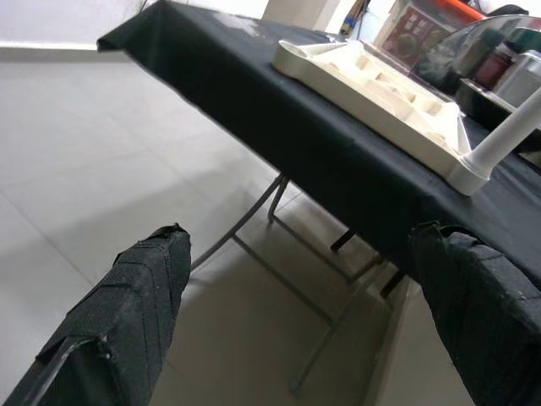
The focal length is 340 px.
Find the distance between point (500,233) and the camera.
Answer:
roughly 443 mm
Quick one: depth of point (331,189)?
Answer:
roughly 453 mm
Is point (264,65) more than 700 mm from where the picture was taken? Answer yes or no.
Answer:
no
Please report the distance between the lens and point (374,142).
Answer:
roughly 476 mm
